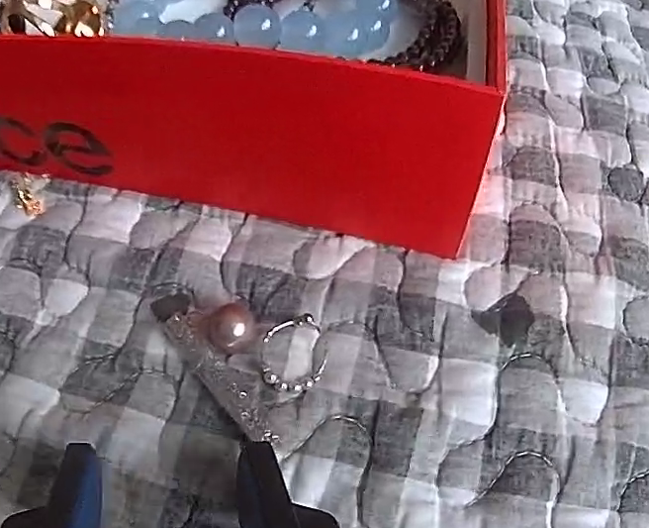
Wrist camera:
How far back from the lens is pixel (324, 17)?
15.2cm
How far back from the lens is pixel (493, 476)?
12.8cm
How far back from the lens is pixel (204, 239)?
16.5cm
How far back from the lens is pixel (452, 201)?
14.4cm
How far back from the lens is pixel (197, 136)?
14.8cm
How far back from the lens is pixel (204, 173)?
15.9cm
